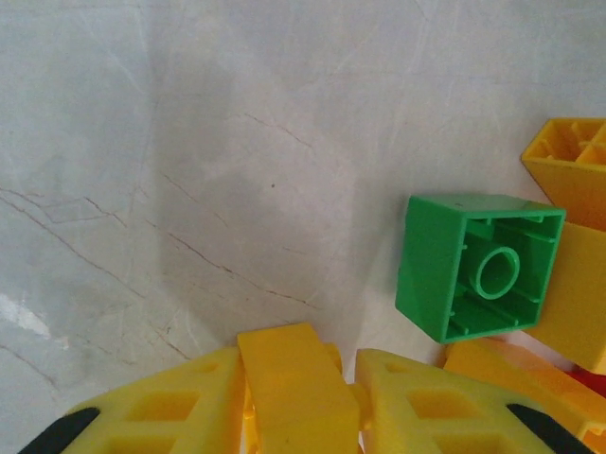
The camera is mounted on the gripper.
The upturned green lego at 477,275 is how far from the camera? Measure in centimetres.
8.5 cm
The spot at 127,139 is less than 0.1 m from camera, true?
yes
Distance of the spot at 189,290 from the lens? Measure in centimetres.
8.6 cm
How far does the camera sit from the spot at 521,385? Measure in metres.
0.096 m
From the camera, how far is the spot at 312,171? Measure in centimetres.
8.8 cm
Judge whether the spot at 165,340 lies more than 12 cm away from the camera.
no
